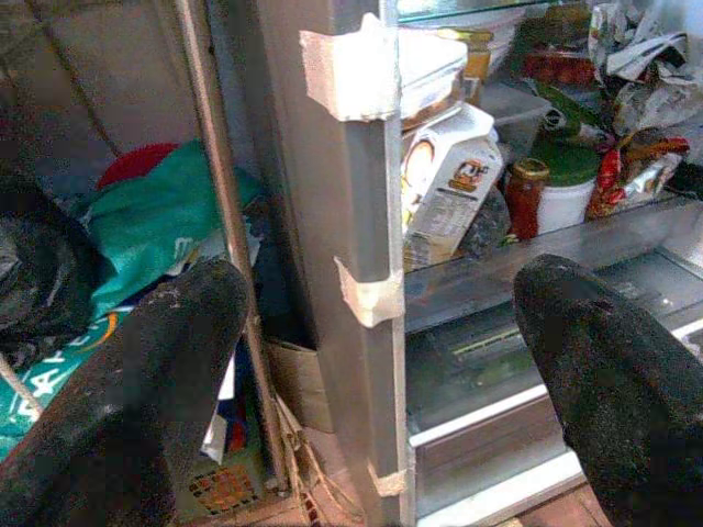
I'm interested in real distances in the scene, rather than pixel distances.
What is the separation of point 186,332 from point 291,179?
0.353 m

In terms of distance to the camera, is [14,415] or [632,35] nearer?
[14,415]

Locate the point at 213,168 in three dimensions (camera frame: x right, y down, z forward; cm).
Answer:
(-12.4, -8.3, 39.2)

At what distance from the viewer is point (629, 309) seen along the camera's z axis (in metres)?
0.072

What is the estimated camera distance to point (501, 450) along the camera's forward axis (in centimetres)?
59.2

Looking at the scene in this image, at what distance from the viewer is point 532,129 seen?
500 millimetres

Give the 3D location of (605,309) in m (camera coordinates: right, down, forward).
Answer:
(0.041, 0.008, 0.073)

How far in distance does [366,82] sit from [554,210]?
394 mm

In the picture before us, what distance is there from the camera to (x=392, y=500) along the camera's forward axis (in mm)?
486

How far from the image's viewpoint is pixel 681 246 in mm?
609

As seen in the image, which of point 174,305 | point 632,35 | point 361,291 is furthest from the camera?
point 632,35

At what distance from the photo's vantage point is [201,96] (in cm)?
35.2

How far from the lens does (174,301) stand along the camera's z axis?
7.5 cm

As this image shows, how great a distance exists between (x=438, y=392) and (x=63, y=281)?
40.9 centimetres

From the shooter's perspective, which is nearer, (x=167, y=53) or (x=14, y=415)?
(x=14, y=415)

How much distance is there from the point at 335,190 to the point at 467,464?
0.472m

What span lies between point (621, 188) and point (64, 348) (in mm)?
633

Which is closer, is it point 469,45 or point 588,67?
point 469,45

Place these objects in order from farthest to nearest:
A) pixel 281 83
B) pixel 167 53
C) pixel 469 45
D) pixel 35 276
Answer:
1. pixel 167 53
2. pixel 469 45
3. pixel 35 276
4. pixel 281 83

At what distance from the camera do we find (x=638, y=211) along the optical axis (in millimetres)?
549

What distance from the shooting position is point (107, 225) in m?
0.508

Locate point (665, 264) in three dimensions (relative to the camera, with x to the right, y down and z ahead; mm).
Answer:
(438, 2, 621)

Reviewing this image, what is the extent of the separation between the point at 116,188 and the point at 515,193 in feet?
1.572
